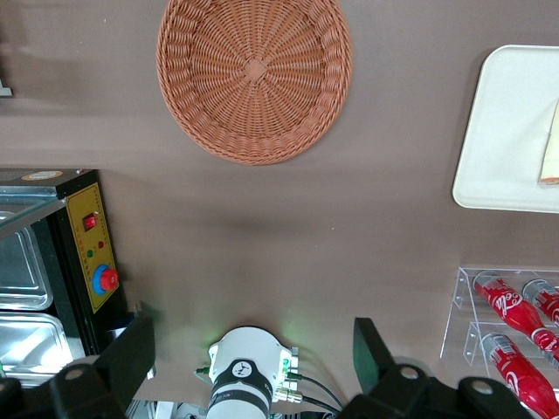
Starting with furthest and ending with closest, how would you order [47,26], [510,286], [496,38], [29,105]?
[510,286] → [29,105] → [47,26] → [496,38]

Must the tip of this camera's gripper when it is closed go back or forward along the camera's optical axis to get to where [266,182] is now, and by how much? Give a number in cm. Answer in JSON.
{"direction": "forward", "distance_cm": 46.3}

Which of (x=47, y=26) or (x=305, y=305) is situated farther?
(x=305, y=305)

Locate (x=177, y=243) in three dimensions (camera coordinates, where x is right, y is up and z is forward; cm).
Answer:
(-21.1, -6.1, 68.8)

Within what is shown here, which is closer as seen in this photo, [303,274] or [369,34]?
[369,34]

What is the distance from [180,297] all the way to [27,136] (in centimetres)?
42.6

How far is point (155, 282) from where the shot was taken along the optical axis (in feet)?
2.381

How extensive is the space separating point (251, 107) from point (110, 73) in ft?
0.822

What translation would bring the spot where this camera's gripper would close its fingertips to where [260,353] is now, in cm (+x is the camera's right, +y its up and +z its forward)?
(-3.1, -23.3, 52.5)

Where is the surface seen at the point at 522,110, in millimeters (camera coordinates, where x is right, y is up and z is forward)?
(393, 169, 549)

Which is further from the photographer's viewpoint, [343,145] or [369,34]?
[343,145]

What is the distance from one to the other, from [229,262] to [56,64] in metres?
0.466

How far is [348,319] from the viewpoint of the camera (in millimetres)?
728

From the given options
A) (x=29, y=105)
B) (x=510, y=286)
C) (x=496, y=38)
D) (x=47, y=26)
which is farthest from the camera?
(x=510, y=286)

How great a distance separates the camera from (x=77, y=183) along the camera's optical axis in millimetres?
576

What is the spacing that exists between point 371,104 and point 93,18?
1.559ft

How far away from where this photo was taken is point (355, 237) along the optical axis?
2.152 ft

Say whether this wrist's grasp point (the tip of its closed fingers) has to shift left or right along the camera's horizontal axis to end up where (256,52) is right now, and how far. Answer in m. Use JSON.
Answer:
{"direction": "left", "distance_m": 0.028}

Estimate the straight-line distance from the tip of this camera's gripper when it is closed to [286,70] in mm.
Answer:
474

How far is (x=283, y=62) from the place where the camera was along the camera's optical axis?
539 mm

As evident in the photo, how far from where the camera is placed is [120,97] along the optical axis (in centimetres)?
58.8

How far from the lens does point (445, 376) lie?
30.19 inches

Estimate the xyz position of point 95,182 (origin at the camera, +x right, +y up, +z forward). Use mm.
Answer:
(-346, 58, 626)

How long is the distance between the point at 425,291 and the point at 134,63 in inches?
27.23

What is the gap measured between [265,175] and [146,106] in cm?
24.0

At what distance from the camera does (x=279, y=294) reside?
0.716 metres

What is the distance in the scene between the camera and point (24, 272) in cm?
60.7
